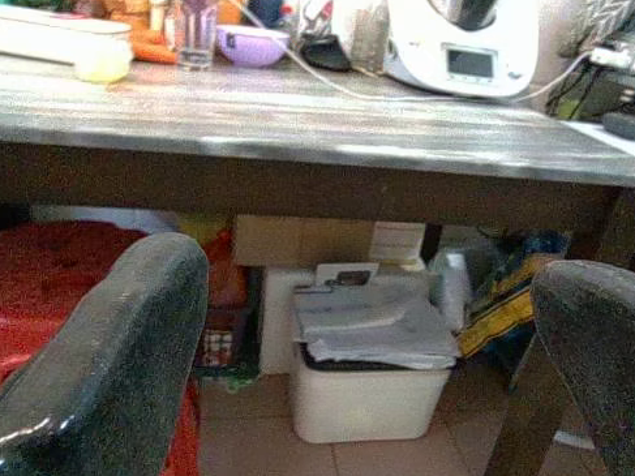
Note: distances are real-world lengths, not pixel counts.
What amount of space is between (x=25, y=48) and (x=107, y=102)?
0.276m

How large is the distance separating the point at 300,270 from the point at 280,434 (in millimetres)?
345

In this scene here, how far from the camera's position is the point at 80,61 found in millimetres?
694

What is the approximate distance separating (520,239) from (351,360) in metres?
0.524

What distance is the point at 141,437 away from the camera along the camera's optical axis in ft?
0.241

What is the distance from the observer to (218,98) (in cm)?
71.4

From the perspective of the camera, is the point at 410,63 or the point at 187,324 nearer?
the point at 187,324

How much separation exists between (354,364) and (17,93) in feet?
2.278

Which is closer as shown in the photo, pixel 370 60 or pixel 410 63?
pixel 410 63

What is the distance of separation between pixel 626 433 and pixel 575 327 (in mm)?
19

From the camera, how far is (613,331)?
78 mm

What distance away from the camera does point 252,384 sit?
1234 millimetres

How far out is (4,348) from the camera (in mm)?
689

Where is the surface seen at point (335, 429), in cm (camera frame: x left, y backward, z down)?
(-3.9, -109.1, 39.3)

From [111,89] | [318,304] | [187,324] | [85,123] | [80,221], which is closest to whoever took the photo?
[187,324]

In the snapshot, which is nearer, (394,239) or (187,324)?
(187,324)

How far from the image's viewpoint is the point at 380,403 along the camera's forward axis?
3.484 feet

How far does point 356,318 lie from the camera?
1048mm

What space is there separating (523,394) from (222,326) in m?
0.653

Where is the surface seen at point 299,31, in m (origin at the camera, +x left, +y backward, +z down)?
(0.036, -1.096, -0.425)

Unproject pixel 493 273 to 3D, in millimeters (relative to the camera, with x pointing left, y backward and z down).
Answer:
(-391, -1161, 78)

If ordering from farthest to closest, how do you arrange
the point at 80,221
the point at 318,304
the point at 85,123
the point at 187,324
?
the point at 318,304 → the point at 80,221 → the point at 85,123 → the point at 187,324

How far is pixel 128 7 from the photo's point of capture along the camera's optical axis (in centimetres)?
98.6
